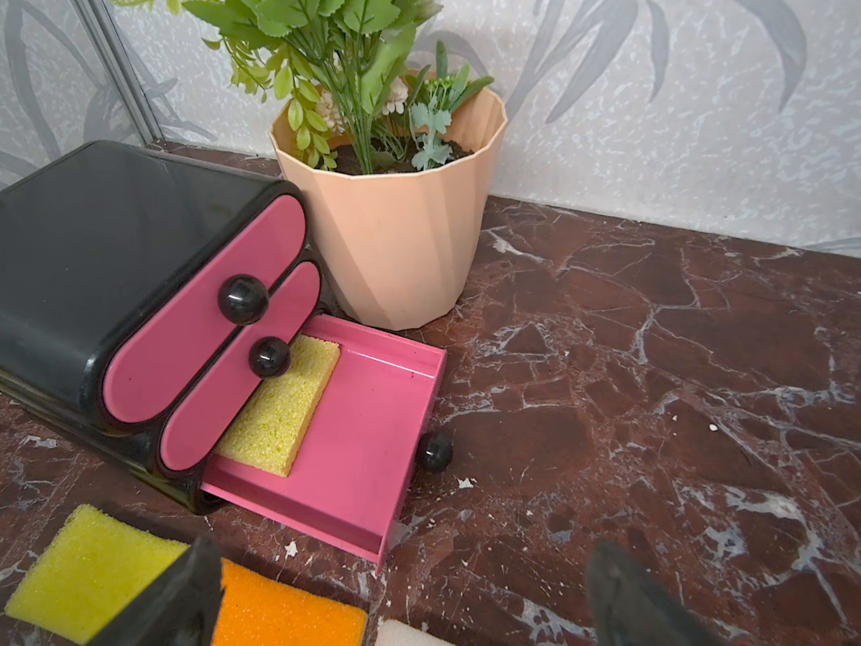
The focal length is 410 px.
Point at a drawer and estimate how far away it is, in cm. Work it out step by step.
Position in the image: (366, 435)
Edges: (290, 526), (357, 324)
Size in the image = sqrt((357 - 290)^2 + (526 - 324)^2) = 213 px
Physical size: about 16.9 cm
Depth = focal length * physical size / size in the image = 410 * 16.9 / 213 = 32.5 cm
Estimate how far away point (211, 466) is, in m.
0.333
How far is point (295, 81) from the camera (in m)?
0.335
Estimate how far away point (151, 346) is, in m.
0.220
